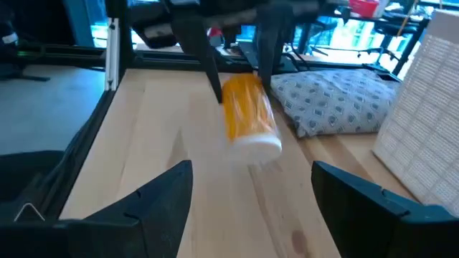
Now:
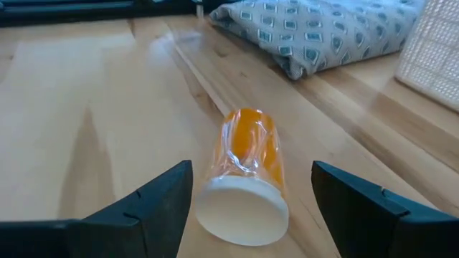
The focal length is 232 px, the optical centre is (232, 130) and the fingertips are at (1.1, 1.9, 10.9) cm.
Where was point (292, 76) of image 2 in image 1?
[298, 135]
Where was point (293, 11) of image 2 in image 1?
[313, 91]
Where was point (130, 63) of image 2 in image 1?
[206, 105]
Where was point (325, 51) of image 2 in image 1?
[323, 123]
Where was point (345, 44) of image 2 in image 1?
[339, 121]
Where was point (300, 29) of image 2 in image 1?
[313, 105]
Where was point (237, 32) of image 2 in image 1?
[275, 97]
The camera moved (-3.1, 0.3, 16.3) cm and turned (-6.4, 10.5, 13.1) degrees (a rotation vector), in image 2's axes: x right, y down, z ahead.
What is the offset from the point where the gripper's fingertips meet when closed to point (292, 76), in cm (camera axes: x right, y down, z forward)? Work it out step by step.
Match in image 1: (298, 135)
Lens distortion: small
Without the rotation = (298, 135) rotated by (6.4, -10.5, -13.1) degrees = (251, 99)
Disparity in x = 251 - 292 = -41 px
Pixels from centre = 251 - 232 = 19 px
Depth = (focal length × move right - pixels from centre × move ahead) / disparity = (232 × (-3.1) - 19 × 16.3) / (-41) = (-719.2 - 309.7) / (-41) = -1028.9 / (-41) = 25.1 cm
Right of the camera = (x - centre x) × depth / focal length = (292 - 232) × 25.1 / 232 = 6.5 cm
Down from the camera = (y - centre y) × depth / focal length = (76 - 130) × 25.1 / 232 = -5.8 cm
Offset = (right, down, depth) - fingertips = (6.5, -5.8, 25.1) - (1.1, 1.9, 10.9) = (5.4, -7.7, 14.2) cm
Would closing now pinch that exact spot? no
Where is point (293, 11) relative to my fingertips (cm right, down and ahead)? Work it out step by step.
Match in image 1: (313, 91)
Lens distortion: small
Without the rotation = (313, 91) rotated by (6.4, -10.5, -13.1) degrees = (256, 54)
Disparity in y = 54 - 11 = 43 px
Pixels from centre = 54 - 130 = -76 px
Depth = (focal length × move down - pixels from centre × move ahead) / disparity = (232 × 0.3 - (-76) × 16.3) / 43 = (69.6 - (-1238.8)) / 43 = 1308.4 / 43 = 30.4 cm
Right of the camera ≈ 8.2 cm
Down from the camera ≈ -15.8 cm
Offset = (right, down, depth) - fingertips = (8.2, -15.8, 30.4) - (1.1, 1.9, 10.9) = (7.1, -17.7, 19.5) cm
Would closing now pinch that exact spot? no
